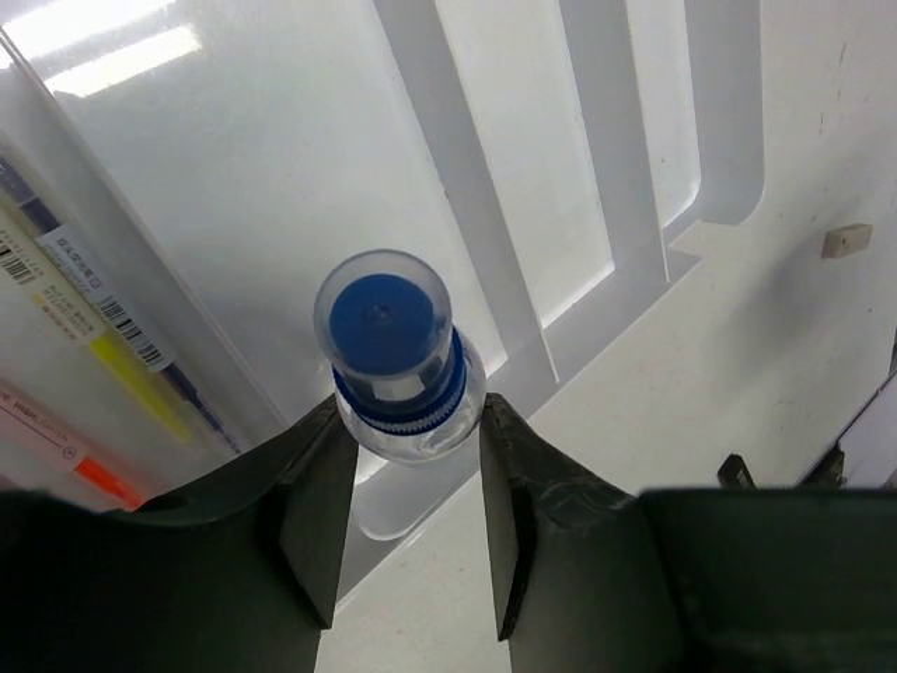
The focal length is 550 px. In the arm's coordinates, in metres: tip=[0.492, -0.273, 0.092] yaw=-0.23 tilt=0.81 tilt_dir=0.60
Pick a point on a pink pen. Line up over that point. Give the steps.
Pink pen: pixel (25, 421)
Going straight down, the gripper lands at: (317, 339)
Error right in the picture ~ -0.089 m
Error up in the picture ~ -0.009 m
Picture right, in the arm's axes = (cos(yaw), sin(yaw)) = (cos(-0.23), sin(-0.23)) = (0.974, -0.228)
Picture up, in the arm's axes = (-sin(yaw), cos(yaw)) = (0.228, 0.974)
Move = error right * picture right + error up * picture up = -0.089 * (0.974, -0.228) + (-0.009) * (0.228, 0.974) = (-0.089, 0.012) m
Goal = tip + move = (0.492, -0.273) + (-0.089, 0.012) = (0.403, -0.261) m
Distance to move = sqrt((-0.089)**2 + 0.012**2) = 0.090 m
Lined up before moving (within 0.02 m)? 0.090 >= 0.02, so no
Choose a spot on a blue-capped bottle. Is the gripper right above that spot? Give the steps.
Blue-capped bottle: pixel (409, 377)
Going straight down, the gripper lands at: (317, 339)
Error right in the picture ~ -0.026 m (measured in the arm's xy plane; from this camera angle, the point appears right of the landing spot)
Error up in the picture ~ 0.026 m (measured in the arm's xy plane; from this camera angle, the point appears below the landing spot)
Picture right, in the arm's axes = (cos(yaw), sin(yaw)) = (cos(-0.23), sin(-0.23)) = (0.974, -0.228)
Picture up, in the arm's axes = (-sin(yaw), cos(yaw)) = (0.228, 0.974)
Move = error right * picture right + error up * picture up = -0.026 * (0.974, -0.228) + 0.026 * (0.228, 0.974) = (-0.019, 0.031) m
Goal = tip + move = (0.492, -0.273) + (-0.019, 0.031) = (0.473, -0.242) m
Distance to move = sqrt((-0.019)**2 + 0.031**2) = 0.036 m
Lined up (within 0.02 m)? 0.036 >= 0.02, so no
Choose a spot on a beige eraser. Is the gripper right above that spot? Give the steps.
Beige eraser: pixel (848, 239)
Going straight down, the gripper lands at: (317, 339)
Error right in the picture ~ 0.445 m
Error up in the picture ~ 0.004 m
Picture right, in the arm's axes = (cos(yaw), sin(yaw)) = (cos(-0.23), sin(-0.23)) = (0.974, -0.228)
Picture up, in the arm's axes = (-sin(yaw), cos(yaw)) = (0.228, 0.974)
Move = error right * picture right + error up * picture up = 0.445 * (0.974, -0.228) + 0.004 * (0.228, 0.974) = (0.434, -0.098) m
Goal = tip + move = (0.492, -0.273) + (0.434, -0.098) = (0.926, -0.371) m
Distance to move = sqrt(0.434**2 + (-0.098)**2) = 0.445 m
Lined up (within 0.02 m)? 0.445 >= 0.02, so no
